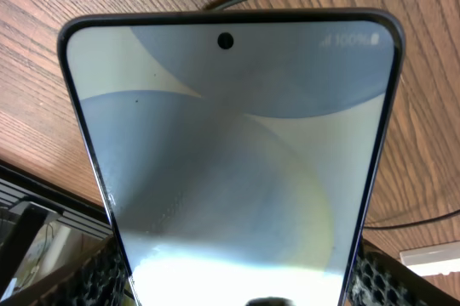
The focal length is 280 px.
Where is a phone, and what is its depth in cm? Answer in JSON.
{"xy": [233, 101], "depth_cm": 6.5}
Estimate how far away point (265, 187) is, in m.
0.076
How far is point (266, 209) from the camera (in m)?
0.080
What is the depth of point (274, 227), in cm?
8.2
